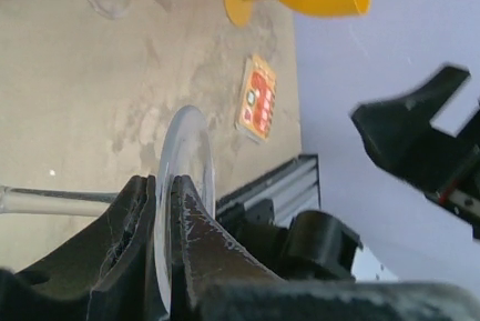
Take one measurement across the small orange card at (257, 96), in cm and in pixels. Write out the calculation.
Real size: about 11.4 cm
Edges: (251, 137), (263, 60)
Size in the image = sqrt((263 - 251)^2 + (137 - 60)^2) = 78 px
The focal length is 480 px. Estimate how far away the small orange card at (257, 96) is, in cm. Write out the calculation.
Distance = focal length * real size / size in the image = 480 * 11.4 / 78 = 70.2 cm
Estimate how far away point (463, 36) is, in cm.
69.5
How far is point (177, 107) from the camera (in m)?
0.539
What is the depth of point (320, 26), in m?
0.814
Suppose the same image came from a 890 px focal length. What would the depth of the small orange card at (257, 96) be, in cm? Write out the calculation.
Distance = focal length * real size / size in the image = 890 * 11.4 / 78 = 130.1 cm
